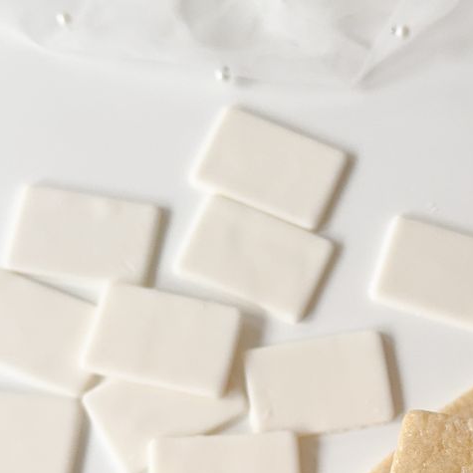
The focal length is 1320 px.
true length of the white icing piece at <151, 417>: 0.05 meters
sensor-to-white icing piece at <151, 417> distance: 0.40 meters
